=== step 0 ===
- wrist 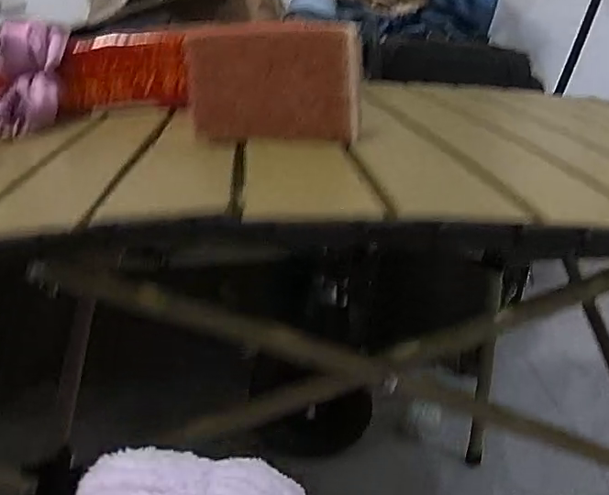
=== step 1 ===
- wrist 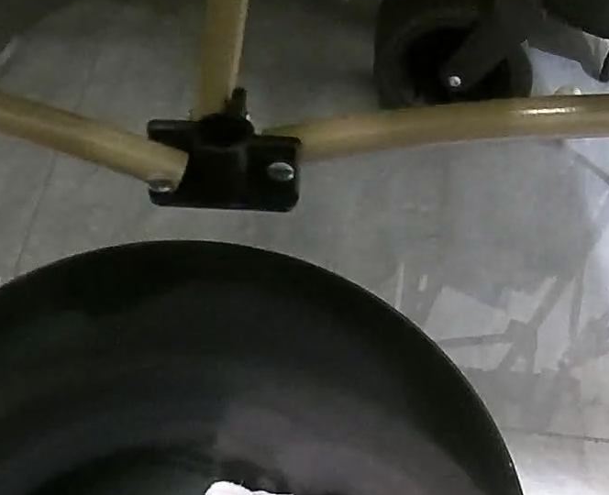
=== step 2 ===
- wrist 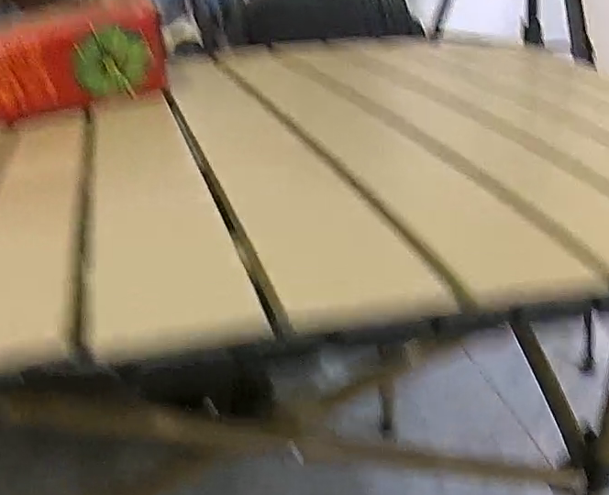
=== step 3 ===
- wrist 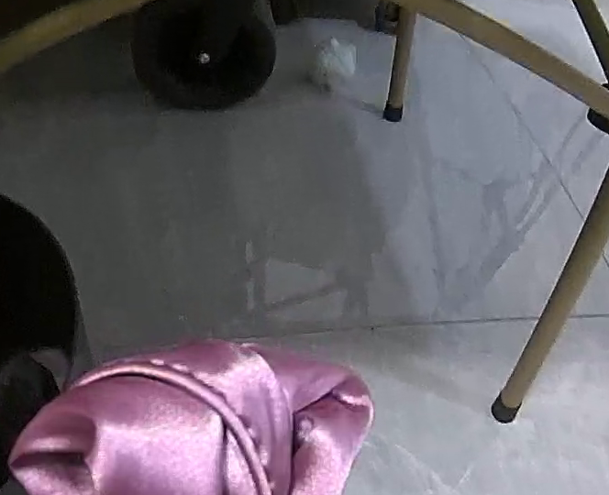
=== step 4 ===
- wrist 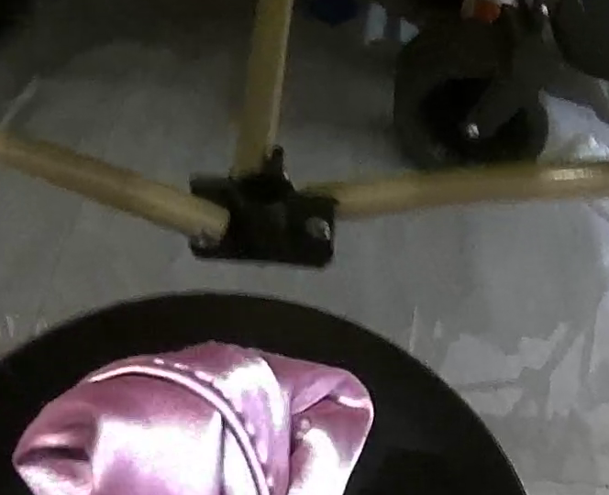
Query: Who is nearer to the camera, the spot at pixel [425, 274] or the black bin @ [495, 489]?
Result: In the comparison between the spot at pixel [425, 274] and the black bin @ [495, 489], the closer to the camera is the black bin @ [495, 489].
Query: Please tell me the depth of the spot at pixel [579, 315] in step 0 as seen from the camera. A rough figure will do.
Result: The spot at pixel [579, 315] in step 0 is at a depth of 138 cm.
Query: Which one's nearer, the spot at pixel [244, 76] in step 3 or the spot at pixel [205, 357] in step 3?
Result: Looking at the spot at pixel [244, 76] in step 3 and the spot at pixel [205, 357] in step 3, what sits nearer the lens is the spot at pixel [205, 357] in step 3.
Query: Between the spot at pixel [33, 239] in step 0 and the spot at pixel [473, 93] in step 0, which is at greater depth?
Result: Checking the spot at pixel [33, 239] in step 0 against the spot at pixel [473, 93] in step 0, the farther from the camera turns out to be the spot at pixel [473, 93] in step 0.
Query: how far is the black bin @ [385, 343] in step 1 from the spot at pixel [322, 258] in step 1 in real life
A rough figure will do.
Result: The actual distance between the spot at pixel [322, 258] in step 1 and the black bin @ [385, 343] in step 1 is close to 38 cm.
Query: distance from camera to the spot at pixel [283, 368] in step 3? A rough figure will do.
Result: From the lens, the spot at pixel [283, 368] in step 3 is about 13 cm away.
